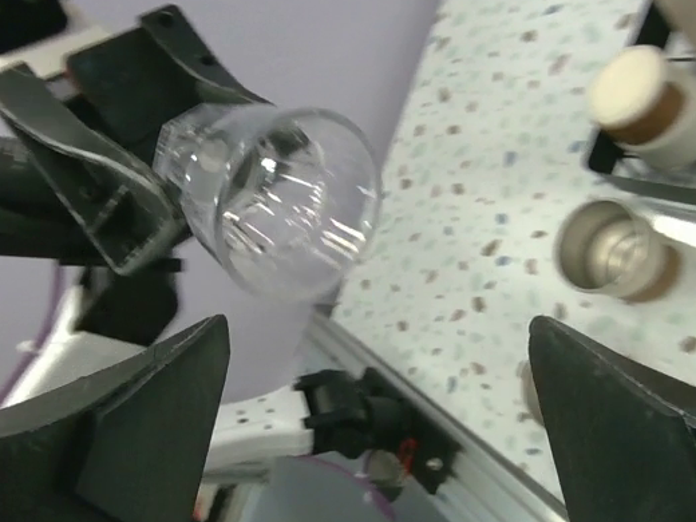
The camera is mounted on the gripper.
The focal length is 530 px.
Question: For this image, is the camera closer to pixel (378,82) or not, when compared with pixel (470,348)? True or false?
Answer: false

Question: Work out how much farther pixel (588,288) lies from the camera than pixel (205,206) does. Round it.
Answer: 26 centimetres

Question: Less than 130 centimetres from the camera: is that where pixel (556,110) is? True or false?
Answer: true

